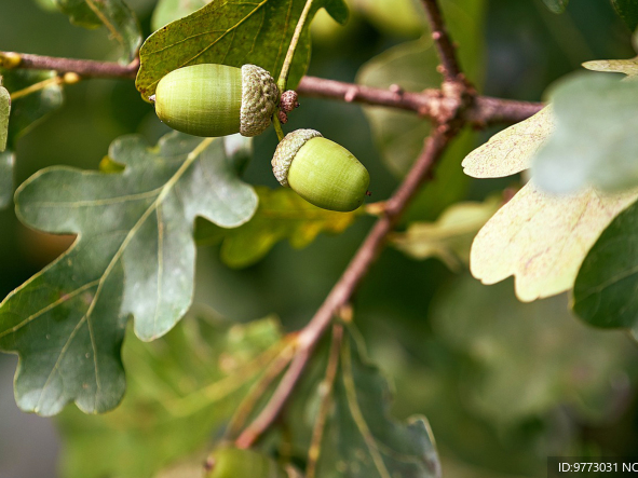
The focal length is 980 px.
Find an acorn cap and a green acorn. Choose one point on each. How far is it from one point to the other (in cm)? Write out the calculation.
Acorn cap: at (257, 100), depth ≈ 19.6 cm
Green acorn: at (217, 100), depth ≈ 19.1 cm
Difference across the image ≈ 0.8 cm
Depth difference = 19.6 − 19.1 = 0.5 cm
Straight-line distance = √(difference across the image² + depth difference²) = √(0.8² + 0.5²) = 0.9 cm
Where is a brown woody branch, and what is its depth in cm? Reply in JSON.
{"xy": [319, 87], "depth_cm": 24.1}
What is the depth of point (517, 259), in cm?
20.5
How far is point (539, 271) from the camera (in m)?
0.205
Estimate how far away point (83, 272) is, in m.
0.233
